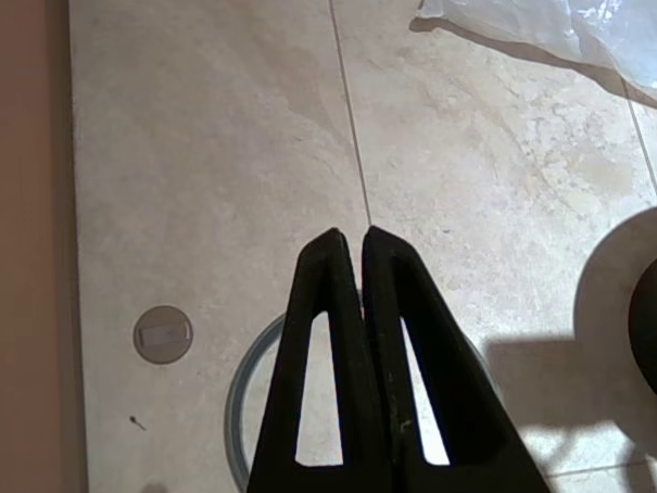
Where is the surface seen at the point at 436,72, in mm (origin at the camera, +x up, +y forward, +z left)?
(193, 818, -117)

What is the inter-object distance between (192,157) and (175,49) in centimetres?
13.9

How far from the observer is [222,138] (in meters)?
0.78

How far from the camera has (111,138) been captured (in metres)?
0.77

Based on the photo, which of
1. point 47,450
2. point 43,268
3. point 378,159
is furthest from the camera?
point 378,159

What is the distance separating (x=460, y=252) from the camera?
0.74 meters

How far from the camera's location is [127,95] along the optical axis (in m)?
0.79

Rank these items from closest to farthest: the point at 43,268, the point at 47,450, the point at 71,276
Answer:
the point at 47,450
the point at 43,268
the point at 71,276

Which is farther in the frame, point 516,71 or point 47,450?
point 516,71

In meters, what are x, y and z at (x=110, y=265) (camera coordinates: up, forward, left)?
(-0.021, 0.721, 0.226)

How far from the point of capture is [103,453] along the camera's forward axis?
2.155 ft

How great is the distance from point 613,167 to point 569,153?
1.87 inches

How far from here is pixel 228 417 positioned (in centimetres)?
67.0

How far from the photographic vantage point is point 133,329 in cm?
69.9

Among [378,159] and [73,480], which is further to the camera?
[378,159]

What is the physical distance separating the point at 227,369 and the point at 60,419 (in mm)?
164

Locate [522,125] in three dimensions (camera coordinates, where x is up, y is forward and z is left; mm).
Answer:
(130, 798, -208)

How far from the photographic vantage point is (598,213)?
0.76 m

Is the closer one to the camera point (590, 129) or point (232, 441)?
point (232, 441)

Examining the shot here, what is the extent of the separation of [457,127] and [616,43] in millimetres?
195

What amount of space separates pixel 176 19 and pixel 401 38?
258 mm

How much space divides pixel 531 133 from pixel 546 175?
0.05 m

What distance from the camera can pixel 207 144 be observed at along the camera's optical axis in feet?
2.54
